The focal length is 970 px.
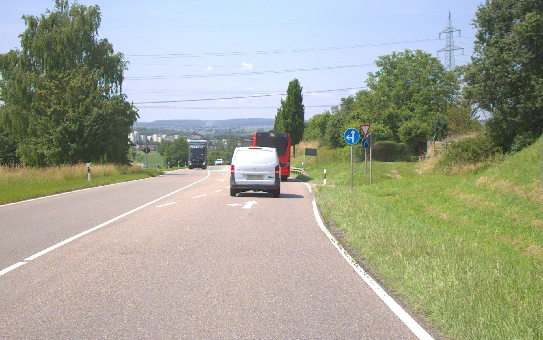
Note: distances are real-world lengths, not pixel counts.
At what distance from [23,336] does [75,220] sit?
46.7ft

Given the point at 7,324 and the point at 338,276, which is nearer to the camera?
the point at 7,324

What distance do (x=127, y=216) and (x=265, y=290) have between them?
42.9 feet

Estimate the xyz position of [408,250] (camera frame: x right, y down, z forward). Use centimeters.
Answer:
(187, 112, 1301)

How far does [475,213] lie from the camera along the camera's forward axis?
79.1ft

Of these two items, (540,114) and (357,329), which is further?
(540,114)

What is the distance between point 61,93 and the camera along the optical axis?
72.9 meters

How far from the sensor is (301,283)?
11667 mm

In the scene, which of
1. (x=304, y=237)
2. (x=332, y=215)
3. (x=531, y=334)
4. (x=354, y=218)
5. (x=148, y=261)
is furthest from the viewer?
(x=332, y=215)

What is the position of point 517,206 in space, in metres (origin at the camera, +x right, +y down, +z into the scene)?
(5.68, 0.91, 22.20)

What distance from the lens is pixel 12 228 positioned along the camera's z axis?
19.3 m

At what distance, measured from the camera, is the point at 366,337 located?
26.9ft

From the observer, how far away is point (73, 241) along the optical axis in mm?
16747

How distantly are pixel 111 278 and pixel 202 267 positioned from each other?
1.64 meters

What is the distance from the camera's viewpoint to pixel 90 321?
8875 mm

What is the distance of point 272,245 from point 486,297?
7.88 m

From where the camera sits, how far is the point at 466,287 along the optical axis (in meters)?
9.68

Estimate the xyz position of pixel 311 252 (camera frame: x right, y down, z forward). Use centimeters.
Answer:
(67, 136, 1541)

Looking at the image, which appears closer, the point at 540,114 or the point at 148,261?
the point at 148,261

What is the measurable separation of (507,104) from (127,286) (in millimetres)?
44556

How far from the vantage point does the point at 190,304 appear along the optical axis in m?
9.83

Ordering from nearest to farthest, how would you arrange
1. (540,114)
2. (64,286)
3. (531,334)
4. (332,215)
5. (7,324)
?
1. (531,334)
2. (7,324)
3. (64,286)
4. (332,215)
5. (540,114)

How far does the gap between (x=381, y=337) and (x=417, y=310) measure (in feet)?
5.61
